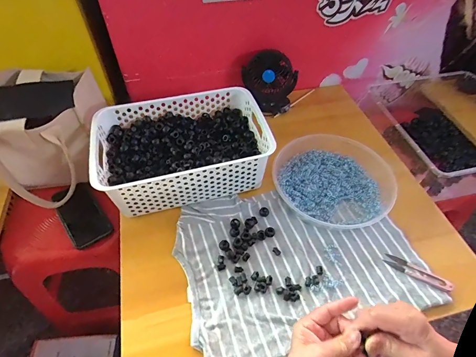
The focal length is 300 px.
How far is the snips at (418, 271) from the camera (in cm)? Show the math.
Edges: (385, 256), (453, 289)
True size ≈ 12.4 cm
Size in pixels = sqrt((453 - 385)^2 + (289 - 256)^2) = 76 px
Distance = focal length * true size / size in pixels = 300 * 12.4 / 76 = 48.9 cm
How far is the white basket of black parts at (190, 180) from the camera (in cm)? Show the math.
Edges: (89, 167), (274, 136)
True size ≈ 36.1 cm
Size in pixels = sqrt((274 - 89)^2 + (167 - 136)^2) = 188 px
Distance = focal length * true size / size in pixels = 300 * 36.1 / 188 = 57.6 cm
